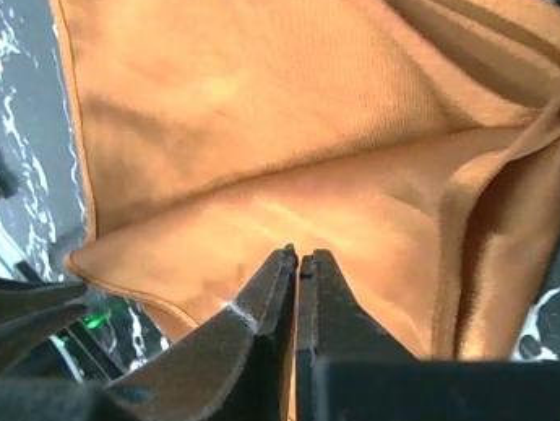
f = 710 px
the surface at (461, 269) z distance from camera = 0.170 metres
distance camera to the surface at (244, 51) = 0.225 metres
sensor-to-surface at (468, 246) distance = 0.167 metres
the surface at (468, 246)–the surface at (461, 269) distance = 0.007 metres
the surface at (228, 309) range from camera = 0.107 metres
